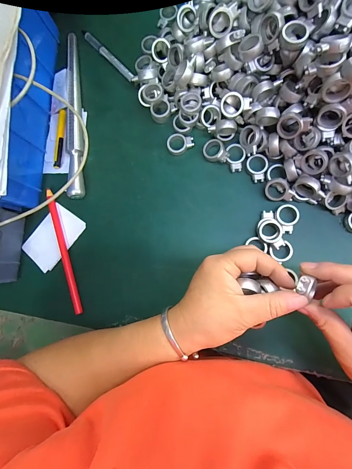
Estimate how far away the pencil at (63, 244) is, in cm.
33.0
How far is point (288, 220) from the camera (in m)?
0.292
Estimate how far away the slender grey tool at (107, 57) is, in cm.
35.1
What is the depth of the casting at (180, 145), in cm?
32.5
